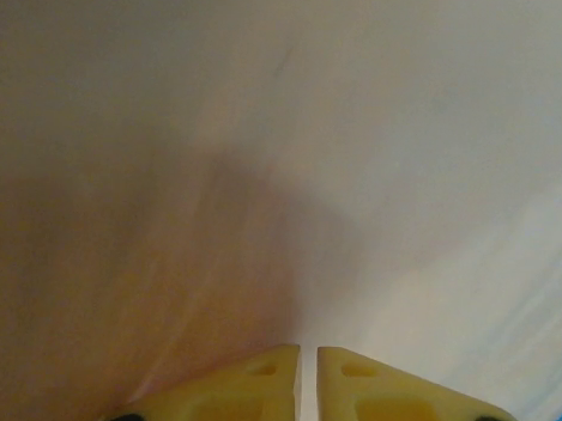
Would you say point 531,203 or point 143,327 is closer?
point 143,327

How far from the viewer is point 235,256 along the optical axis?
7.6 centimetres

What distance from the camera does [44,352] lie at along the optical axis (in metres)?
0.067

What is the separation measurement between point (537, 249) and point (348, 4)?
0.417ft

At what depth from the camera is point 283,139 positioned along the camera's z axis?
0.222ft

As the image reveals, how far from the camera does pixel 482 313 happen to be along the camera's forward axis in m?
0.159

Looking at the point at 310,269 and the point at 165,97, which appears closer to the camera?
the point at 165,97

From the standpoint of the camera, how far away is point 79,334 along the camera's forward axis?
0.224 feet

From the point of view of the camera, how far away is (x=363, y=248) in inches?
3.73

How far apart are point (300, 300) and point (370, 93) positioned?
4.3 cm

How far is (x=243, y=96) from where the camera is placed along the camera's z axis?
0.060 m

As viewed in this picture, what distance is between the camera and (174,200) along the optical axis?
6.4cm

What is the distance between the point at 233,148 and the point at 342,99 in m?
0.018

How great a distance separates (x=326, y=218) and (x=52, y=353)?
4.7 centimetres

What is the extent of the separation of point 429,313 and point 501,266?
0.031 meters

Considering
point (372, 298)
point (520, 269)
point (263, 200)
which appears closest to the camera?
point (263, 200)

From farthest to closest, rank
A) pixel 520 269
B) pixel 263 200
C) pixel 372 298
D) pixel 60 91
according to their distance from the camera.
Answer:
pixel 520 269, pixel 372 298, pixel 263 200, pixel 60 91

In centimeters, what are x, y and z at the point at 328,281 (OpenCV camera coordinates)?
(1.0, 1.4, 9.5)

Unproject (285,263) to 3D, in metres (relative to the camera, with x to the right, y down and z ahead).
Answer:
(0.001, 0.009, 0.084)

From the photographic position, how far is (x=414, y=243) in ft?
0.345

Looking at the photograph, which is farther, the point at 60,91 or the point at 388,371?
the point at 388,371

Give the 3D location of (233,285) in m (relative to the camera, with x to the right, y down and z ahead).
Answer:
(-0.008, 0.012, 0.080)

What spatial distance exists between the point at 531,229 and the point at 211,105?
0.392ft
